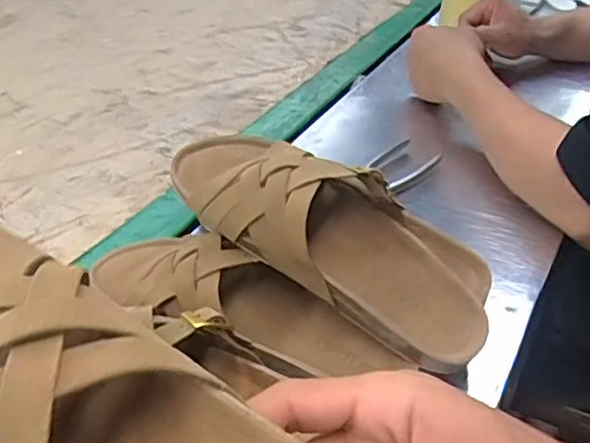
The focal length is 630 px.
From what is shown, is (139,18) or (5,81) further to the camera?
(139,18)

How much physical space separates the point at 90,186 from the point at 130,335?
0.458 m

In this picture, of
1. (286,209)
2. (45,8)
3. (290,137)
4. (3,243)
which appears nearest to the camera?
(3,243)

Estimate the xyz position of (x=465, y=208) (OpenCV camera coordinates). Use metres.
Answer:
(0.167, -0.013, 0.618)

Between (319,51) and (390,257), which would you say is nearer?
(390,257)

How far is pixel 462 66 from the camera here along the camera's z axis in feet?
2.213

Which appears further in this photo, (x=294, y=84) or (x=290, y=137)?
(x=294, y=84)

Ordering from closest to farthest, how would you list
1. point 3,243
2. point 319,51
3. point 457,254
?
point 3,243
point 457,254
point 319,51

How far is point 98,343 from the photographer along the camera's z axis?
20.9 centimetres

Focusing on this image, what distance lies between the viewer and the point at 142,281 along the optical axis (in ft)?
1.589

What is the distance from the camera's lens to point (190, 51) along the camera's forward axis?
0.903m

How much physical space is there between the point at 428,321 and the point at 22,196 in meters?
0.412

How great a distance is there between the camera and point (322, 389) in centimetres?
24.8

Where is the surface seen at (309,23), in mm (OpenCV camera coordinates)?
(23, -309, 987)

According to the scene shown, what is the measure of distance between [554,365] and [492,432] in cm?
53.6

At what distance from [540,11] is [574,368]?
1.944ft

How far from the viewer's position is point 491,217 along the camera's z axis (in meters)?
0.607

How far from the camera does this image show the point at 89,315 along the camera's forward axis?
213mm

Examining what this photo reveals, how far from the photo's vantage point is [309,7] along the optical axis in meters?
1.033

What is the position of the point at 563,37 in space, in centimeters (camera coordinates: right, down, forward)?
(34.7, -23.7, 81.7)

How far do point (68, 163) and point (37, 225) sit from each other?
0.349 ft

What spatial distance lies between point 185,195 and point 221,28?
0.569 m

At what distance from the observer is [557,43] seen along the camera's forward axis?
82.5 centimetres
